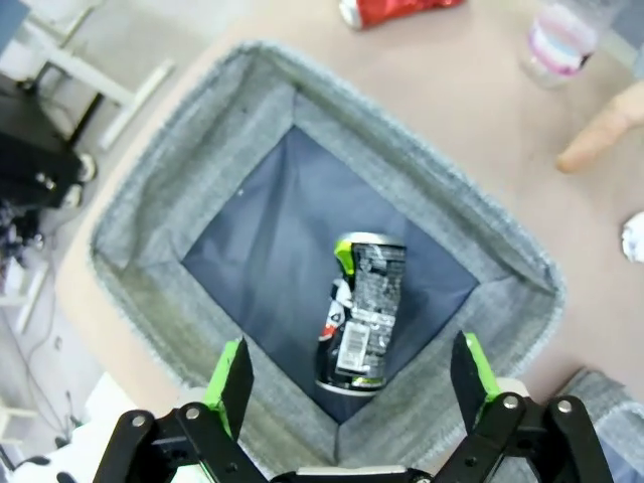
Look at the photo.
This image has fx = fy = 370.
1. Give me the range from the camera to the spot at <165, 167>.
262 mm
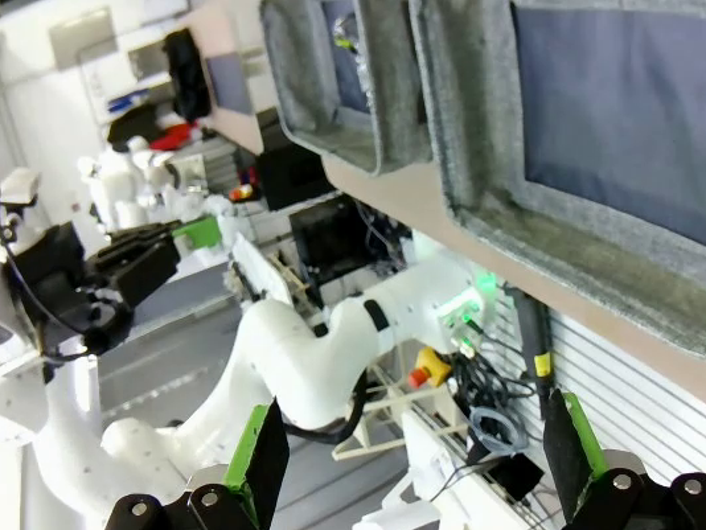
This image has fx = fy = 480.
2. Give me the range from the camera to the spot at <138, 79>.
4686 mm
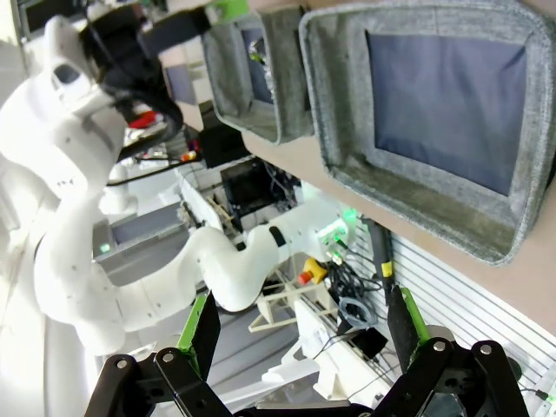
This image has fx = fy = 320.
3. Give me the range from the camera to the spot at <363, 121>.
414 mm
